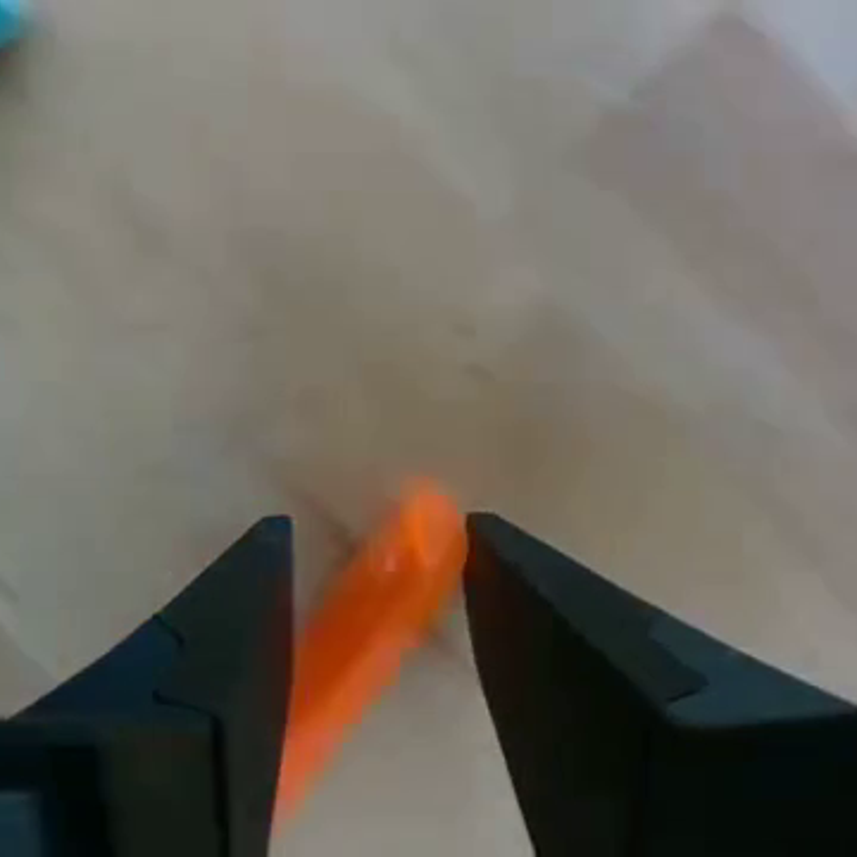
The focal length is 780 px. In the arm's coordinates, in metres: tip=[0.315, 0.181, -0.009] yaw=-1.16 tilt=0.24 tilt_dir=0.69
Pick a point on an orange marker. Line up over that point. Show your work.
Orange marker: at (370, 617)
Spot straight below the gripper: (394, 554)
Error right in the image ≈ -0.003 m
Error up in the image ≈ -0.007 m
Image right, in the arm's axes = (cos(yaw), sin(yaw)) = (cos(-1.16), sin(-1.16)) = (0.399, -0.917)
Image up, in the arm's axes = (-sin(yaw), cos(yaw)) = (0.917, 0.399)
Move = error right × image right + error up × image up = -0.003 × (0.399, -0.917) + (-0.007) × (0.917, 0.399) = (-0.008, 0.000) m
New position = tip + move = (0.315, 0.181) + (-0.008, 0.000) = (0.307, 0.181) m
Length of the move = √((-0.008)² + 0.000²) = 0.008 m
Lined up to begin with (within 0.02 m)? 0.008 < 0.02, so yes
